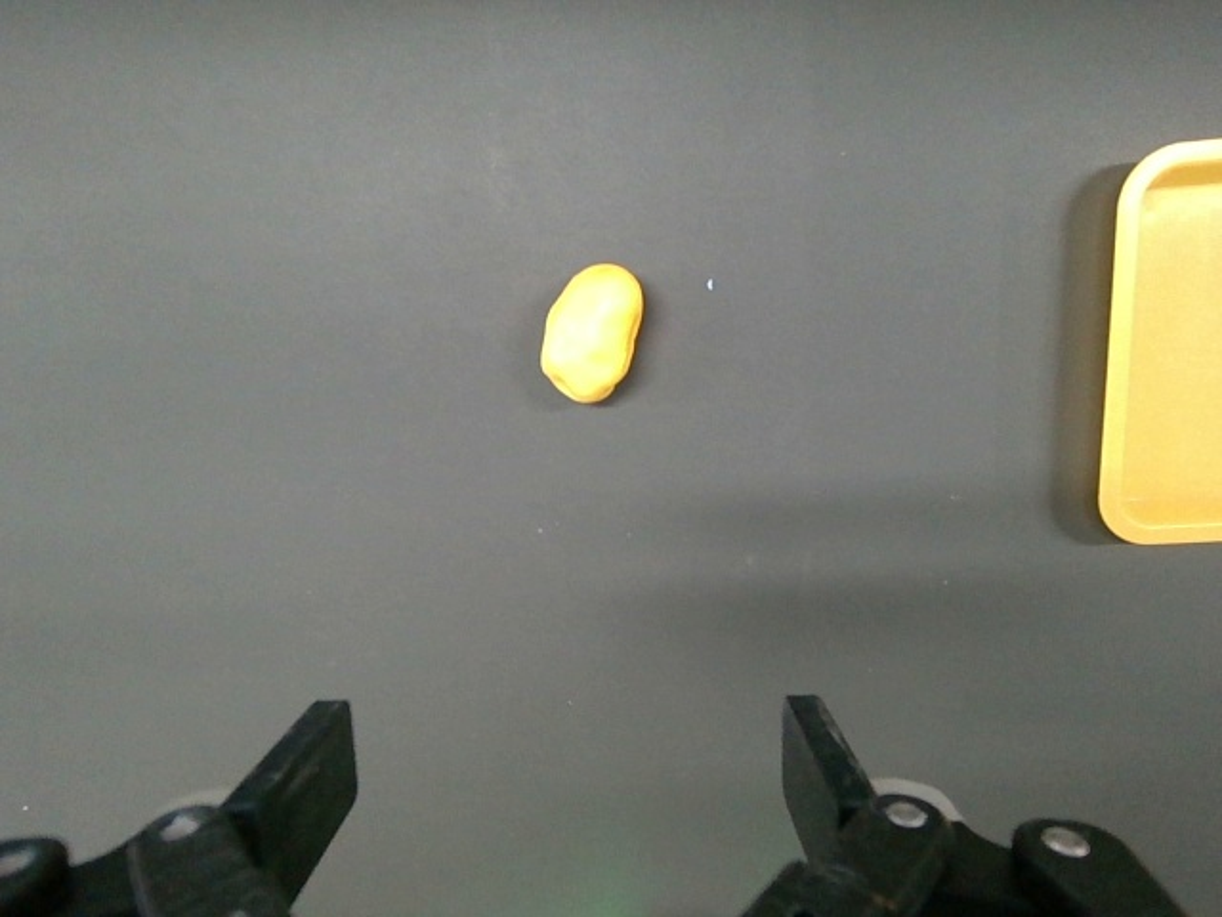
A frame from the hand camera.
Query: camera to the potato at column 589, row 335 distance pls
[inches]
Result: 19.3 in.
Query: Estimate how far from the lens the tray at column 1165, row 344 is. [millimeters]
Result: 503 mm.
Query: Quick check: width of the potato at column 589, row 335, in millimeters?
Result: 65 mm.
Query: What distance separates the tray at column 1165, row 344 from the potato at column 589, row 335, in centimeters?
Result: 39.5 cm.
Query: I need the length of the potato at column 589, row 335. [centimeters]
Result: 9.4 cm.
